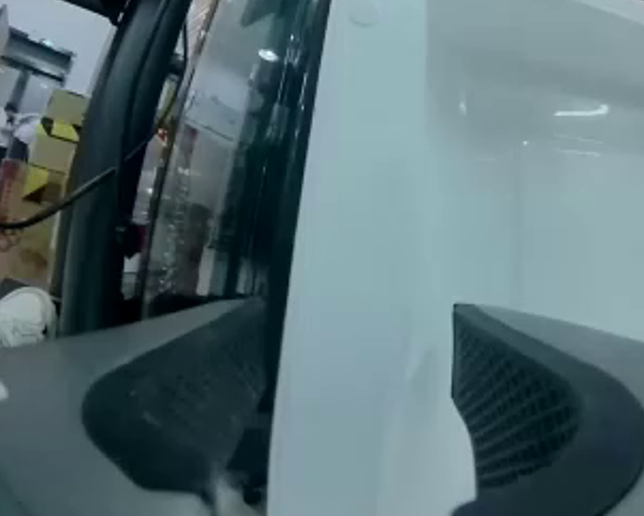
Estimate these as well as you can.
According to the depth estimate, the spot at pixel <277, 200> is two hundred ninety-eight millimetres from the camera.
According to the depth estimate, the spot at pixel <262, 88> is three hundred twenty-nine millimetres from the camera.
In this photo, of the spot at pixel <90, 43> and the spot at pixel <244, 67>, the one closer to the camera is the spot at pixel <244, 67>.
